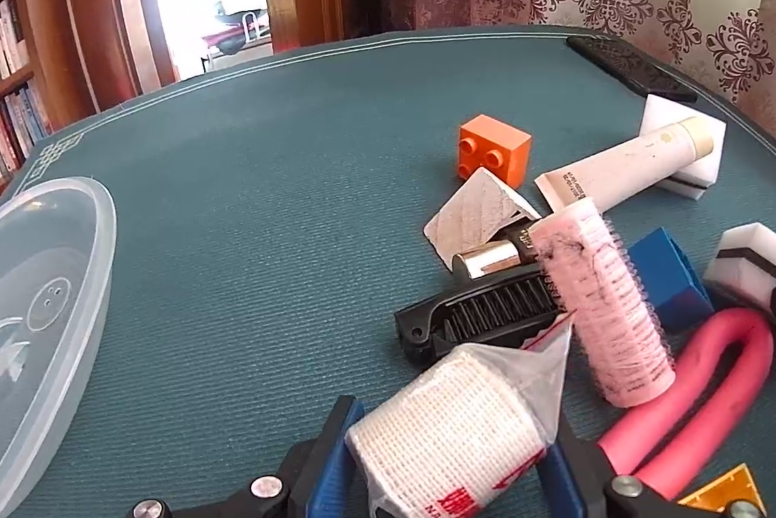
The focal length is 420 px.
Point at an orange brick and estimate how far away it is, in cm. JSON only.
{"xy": [493, 145], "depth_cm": 19.3}
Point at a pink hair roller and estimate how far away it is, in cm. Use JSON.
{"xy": [591, 274], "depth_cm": 12.6}
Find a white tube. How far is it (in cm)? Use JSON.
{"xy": [610, 175], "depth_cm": 19.2}
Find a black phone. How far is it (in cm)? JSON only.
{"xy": [607, 52], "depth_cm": 38.7}
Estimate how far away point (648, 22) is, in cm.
44.2
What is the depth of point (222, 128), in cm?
27.2
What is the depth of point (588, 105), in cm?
29.9
